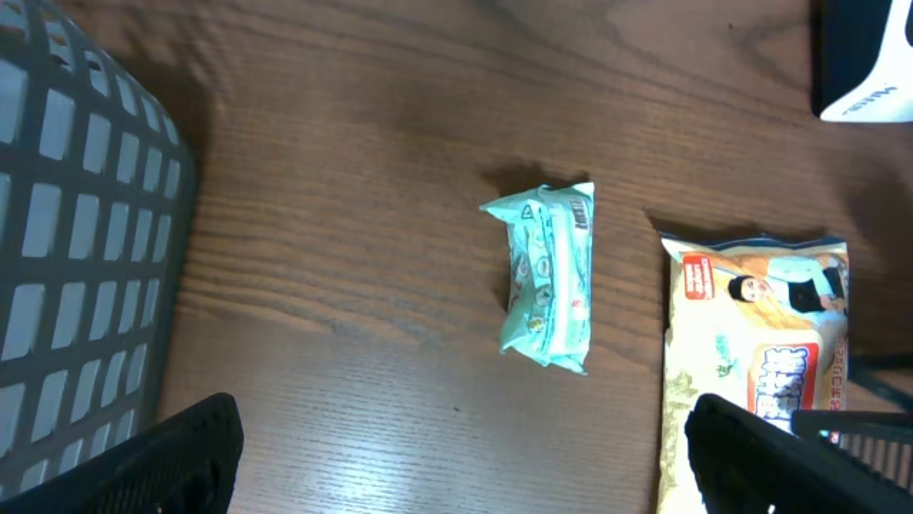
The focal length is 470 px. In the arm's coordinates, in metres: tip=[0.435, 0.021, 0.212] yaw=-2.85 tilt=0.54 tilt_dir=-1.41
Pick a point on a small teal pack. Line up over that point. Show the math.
Small teal pack: at (547, 214)
Going straight down, the gripper lands at: (432, 334)
Error right in the picture ≈ 0.066 m
Error up in the picture ≈ 0.075 m
Picture right, in the arm's axes = (cos(yaw), sin(yaw)) = (cos(-2.85), sin(-2.85)) = (-0.958, -0.287)
Picture up, in the arm's axes = (-sin(yaw), cos(yaw)) = (0.287, -0.958)
Move = error right × picture right + error up × picture up = 0.066 × (-0.958, -0.287) + 0.075 × (0.287, -0.958) = (-0.042, -0.091) m
New position = tip + move = (0.435, 0.021) + (-0.042, -0.091) = (0.393, -0.070) m
Distance to move = √((-0.042)² + (-0.091)²) = 0.100 m
Lined up before the move (within 0.02 m)? 0.100 ≥ 0.02, so no
